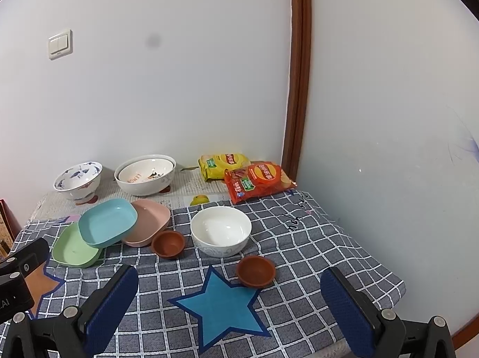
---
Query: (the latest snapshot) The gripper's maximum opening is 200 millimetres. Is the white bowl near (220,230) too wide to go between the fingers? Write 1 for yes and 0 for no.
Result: 0
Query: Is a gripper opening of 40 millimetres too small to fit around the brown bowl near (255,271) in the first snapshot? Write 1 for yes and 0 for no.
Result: 1
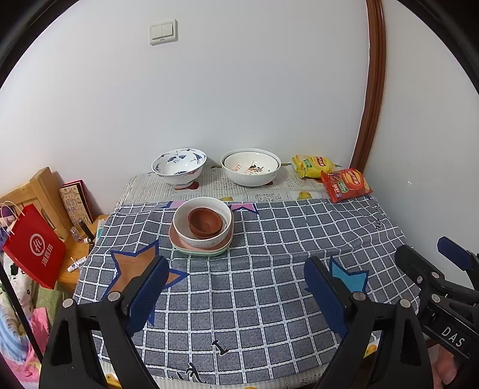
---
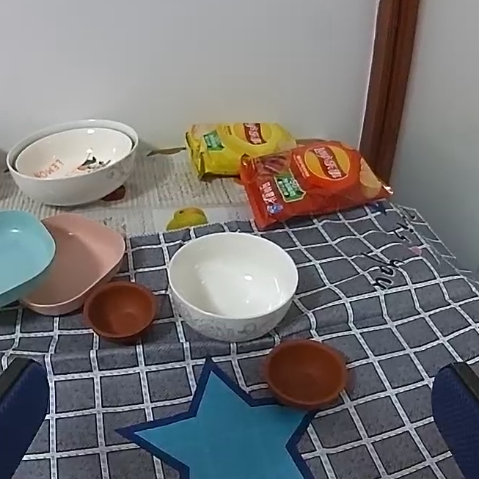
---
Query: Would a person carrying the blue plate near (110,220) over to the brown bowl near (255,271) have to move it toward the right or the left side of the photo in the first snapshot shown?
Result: right
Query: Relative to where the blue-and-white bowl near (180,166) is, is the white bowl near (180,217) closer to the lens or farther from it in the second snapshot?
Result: closer
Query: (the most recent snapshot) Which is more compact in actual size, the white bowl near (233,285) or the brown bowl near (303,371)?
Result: the brown bowl
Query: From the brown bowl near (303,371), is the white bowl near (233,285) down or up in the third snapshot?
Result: up
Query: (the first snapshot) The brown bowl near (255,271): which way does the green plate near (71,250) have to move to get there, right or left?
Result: right
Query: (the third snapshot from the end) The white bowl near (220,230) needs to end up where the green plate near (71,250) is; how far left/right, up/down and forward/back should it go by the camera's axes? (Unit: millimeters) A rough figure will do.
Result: 363 millimetres left, 56 millimetres down, 58 millimetres back
